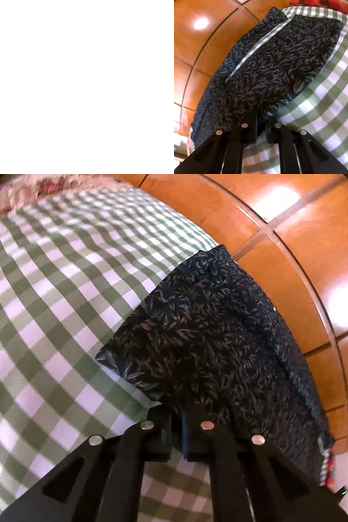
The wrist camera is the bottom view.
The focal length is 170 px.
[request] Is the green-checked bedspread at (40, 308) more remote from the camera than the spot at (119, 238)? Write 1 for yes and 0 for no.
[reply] 0
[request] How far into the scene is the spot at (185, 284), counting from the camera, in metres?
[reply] 0.18
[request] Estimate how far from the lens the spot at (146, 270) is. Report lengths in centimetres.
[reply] 17
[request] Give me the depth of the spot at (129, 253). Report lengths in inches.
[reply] 6
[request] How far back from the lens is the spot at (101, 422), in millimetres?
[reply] 89
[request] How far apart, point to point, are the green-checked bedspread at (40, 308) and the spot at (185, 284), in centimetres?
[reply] 15
